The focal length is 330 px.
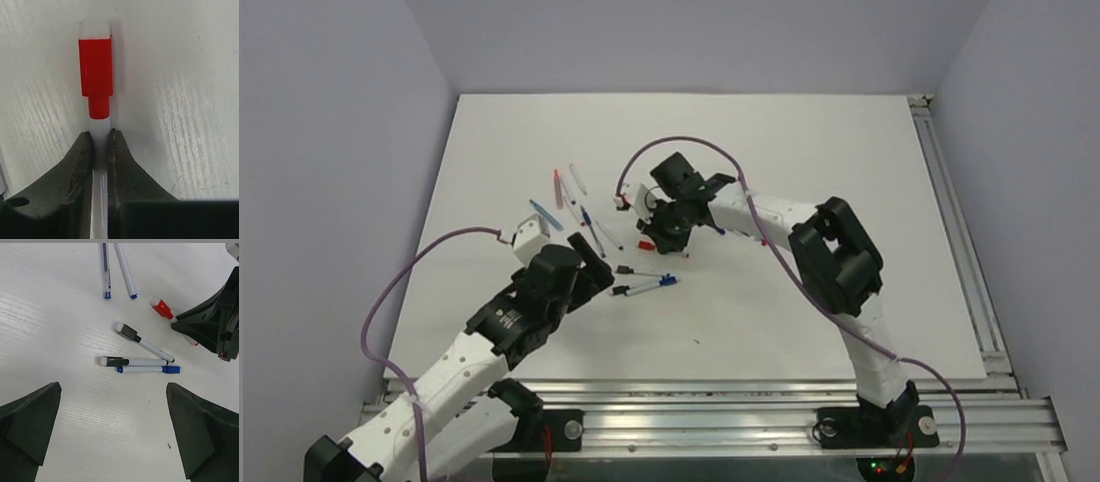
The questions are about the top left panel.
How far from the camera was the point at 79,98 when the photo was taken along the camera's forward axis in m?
0.145

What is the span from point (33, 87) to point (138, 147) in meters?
0.055

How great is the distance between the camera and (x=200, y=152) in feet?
0.508

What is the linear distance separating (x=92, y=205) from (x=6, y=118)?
0.060 metres

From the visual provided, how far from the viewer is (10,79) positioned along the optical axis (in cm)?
14.2

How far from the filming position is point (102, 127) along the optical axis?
14.1 cm

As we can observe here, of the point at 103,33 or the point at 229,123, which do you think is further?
the point at 229,123

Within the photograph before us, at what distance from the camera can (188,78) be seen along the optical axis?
142 millimetres

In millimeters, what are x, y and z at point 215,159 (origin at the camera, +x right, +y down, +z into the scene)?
(45, 18, 156)

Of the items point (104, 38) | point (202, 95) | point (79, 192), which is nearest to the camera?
point (79, 192)

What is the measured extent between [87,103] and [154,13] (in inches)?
1.89

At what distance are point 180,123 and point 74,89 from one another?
0.164 ft

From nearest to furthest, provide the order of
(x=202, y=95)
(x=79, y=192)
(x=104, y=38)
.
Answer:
1. (x=79, y=192)
2. (x=104, y=38)
3. (x=202, y=95)

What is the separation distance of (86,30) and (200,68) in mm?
51

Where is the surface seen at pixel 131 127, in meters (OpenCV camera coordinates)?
(0.006, 0.004, 0.150)

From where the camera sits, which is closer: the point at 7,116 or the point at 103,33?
the point at 103,33

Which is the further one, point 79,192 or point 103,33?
point 103,33

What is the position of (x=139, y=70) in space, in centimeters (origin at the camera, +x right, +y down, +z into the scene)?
(0.9, -2.1, 14.1)

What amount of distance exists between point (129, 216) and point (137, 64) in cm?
11.2

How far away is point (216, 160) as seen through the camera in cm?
15.6

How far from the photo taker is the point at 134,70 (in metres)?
0.141

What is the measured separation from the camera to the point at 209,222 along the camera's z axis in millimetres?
33

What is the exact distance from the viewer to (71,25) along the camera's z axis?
0.134 m
